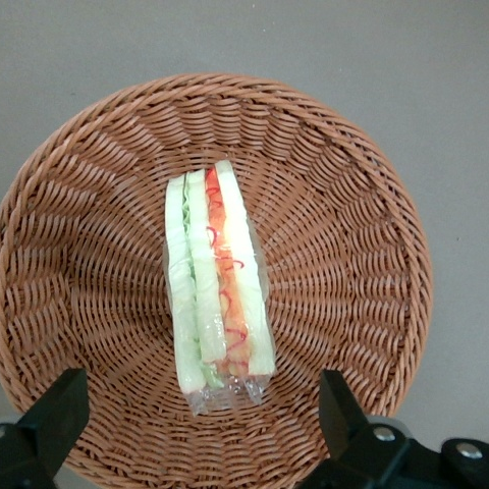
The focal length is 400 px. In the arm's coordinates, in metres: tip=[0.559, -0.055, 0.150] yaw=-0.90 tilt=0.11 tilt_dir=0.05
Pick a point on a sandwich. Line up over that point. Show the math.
Sandwich: pixel (216, 280)
Where the gripper would land: (207, 358)
Error right in the image ≈ 0.005 m
Error up in the image ≈ 0.032 m
Image right, in the arm's axes = (cos(yaw), sin(yaw)) = (cos(-0.90), sin(-0.90)) = (0.622, -0.783)
Image up, in the arm's axes = (-sin(yaw), cos(yaw)) = (0.783, 0.622)
Move = error right × image right + error up × image up = 0.005 × (0.622, -0.783) + 0.032 × (0.783, 0.622) = (0.028, 0.016) m
New position = tip + move = (0.559, -0.055) + (0.028, 0.016) = (0.587, -0.039) m
Length of the move = √(0.028² + 0.016²) = 0.032 m
Lined up before the move (within 0.02 m)? 0.032 ≥ 0.02, so no
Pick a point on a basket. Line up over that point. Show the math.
Basket: pixel (50, 234)
Where the gripper would land: (207, 358)
Error right in the image ≈ -0.107 m
Error up in the image ≈ 0.055 m
Image right, in the arm's axes = (cos(yaw), sin(yaw)) = (cos(-0.90), sin(-0.90)) = (0.622, -0.783)
Image up, in the arm's axes = (-sin(yaw), cos(yaw)) = (0.783, 0.622)
Move = error right × image right + error up × image up = -0.107 × (0.622, -0.783) + 0.055 × (0.783, 0.622) = (-0.023, 0.118) m
New position = tip + move = (0.559, -0.055) + (-0.023, 0.118) = (0.536, 0.063) m
Length of the move = √((-0.023)² + 0.118²) = 0.120 m
Lined up before the move (within 0.02 m)? 0.120 ≥ 0.02, so no
